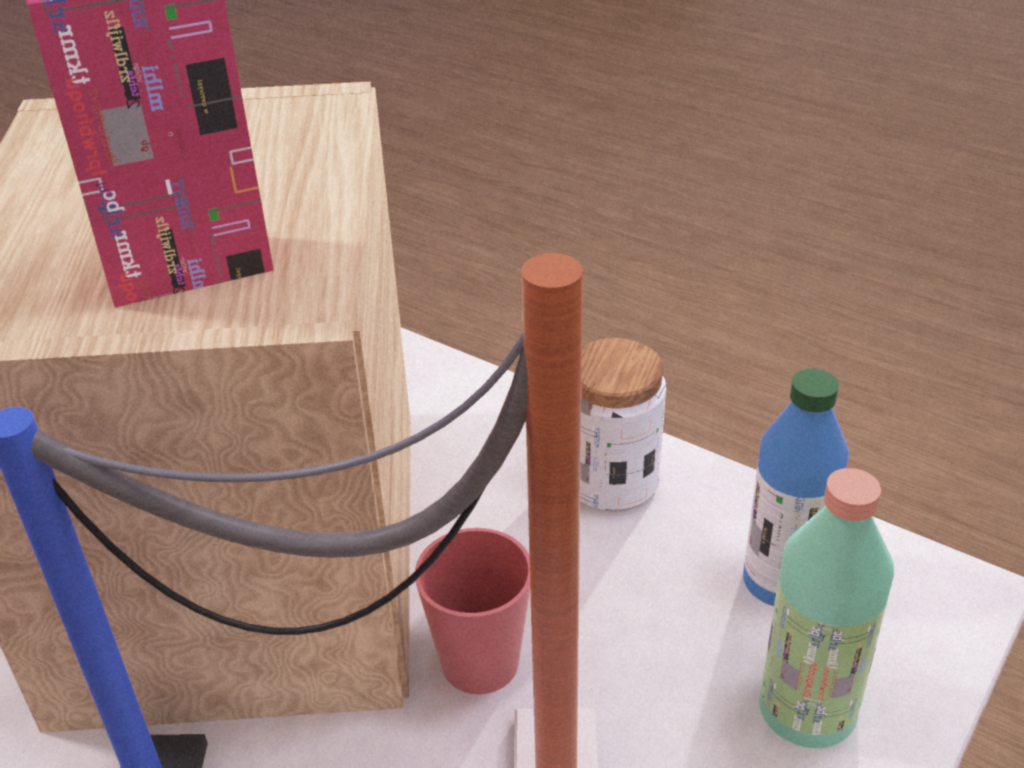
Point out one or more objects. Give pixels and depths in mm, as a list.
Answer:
- jar [620,423]: 908 mm

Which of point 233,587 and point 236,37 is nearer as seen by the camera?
point 233,587

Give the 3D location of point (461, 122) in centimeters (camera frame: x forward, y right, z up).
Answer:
(281.4, -11.7, 60.8)

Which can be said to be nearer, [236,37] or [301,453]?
[301,453]

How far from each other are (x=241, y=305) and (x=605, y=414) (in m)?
0.33

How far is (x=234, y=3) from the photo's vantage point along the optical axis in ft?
11.21

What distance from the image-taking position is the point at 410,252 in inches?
94.06

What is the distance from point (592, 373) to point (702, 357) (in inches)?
48.01

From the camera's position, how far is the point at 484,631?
0.78 m

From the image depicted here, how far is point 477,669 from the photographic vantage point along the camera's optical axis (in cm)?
81.5

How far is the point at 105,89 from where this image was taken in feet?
1.94

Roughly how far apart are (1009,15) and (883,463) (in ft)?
6.13

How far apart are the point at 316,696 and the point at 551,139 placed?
207.7cm

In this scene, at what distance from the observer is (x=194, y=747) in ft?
2.61

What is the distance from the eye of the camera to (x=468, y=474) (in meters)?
0.59

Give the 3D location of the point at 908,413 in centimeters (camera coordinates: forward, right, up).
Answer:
(197.3, 64.7, -4.8)

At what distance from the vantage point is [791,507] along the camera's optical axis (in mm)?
827

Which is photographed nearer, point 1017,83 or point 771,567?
point 771,567
